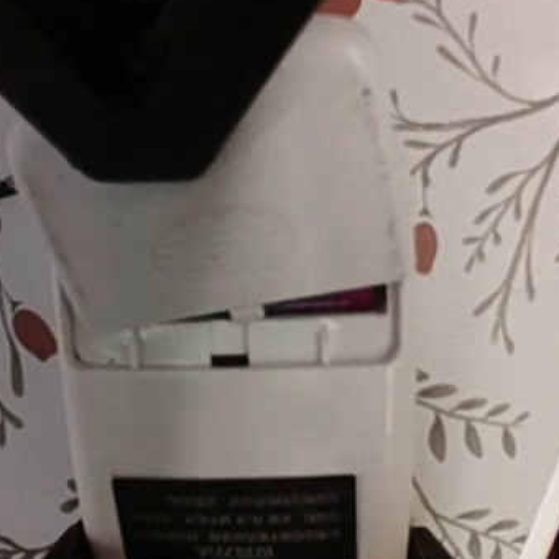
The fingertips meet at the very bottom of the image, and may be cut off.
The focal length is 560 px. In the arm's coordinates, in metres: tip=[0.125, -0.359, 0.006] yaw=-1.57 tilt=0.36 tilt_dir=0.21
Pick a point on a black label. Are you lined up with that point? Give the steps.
Black label: at (293, 525)
Where the gripper would land: (248, 555)
Offset right in the picture ≈ 0.008 m
Offset up in the picture ≈ 0.015 m
Picture right, in the arm's axes = (cos(yaw), sin(yaw)) = (cos(-1.57), sin(-1.57)) = (0.001, -1.000)
Picture up, in the arm's axes = (-sin(yaw), cos(yaw)) = (1.000, 0.001)
Move = offset right · picture right + offset up · picture up = 0.008 · (0.001, -1.000) + 0.015 · (1.000, 0.001) = (0.015, -0.008) m
New position = tip + move = (0.125, -0.359) + (0.015, -0.008) = (0.140, -0.367) m
Length of the move = √(0.015² + (-0.008)²) = 0.017 m
Lined up (within 0.02 m)? 0.017 < 0.02, so yes
